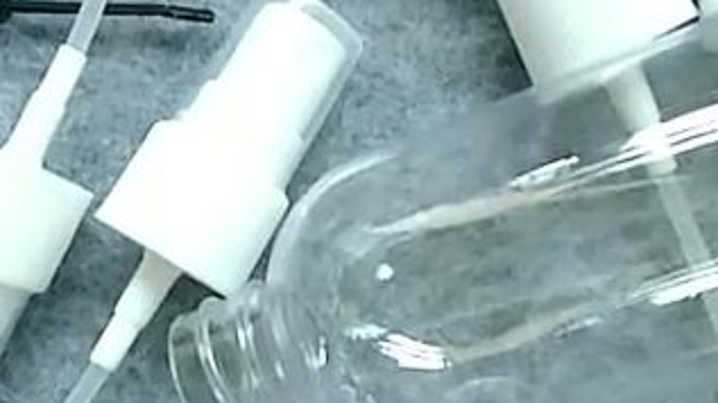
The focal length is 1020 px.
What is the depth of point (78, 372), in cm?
15.8
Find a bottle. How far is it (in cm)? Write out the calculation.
Pixel: (481, 281)
Opposite edges: (577, 75), (697, 388)
Apparent span = √((697 − 577)² + (388 − 75)²) = 335 px
Real span ≈ 4.8 cm
Depth = focal length × real span ÷ apparent span = 1020 × 4.8 ÷ 335 = 14.6 cm
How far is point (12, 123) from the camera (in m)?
0.16
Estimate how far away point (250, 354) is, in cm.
14.7
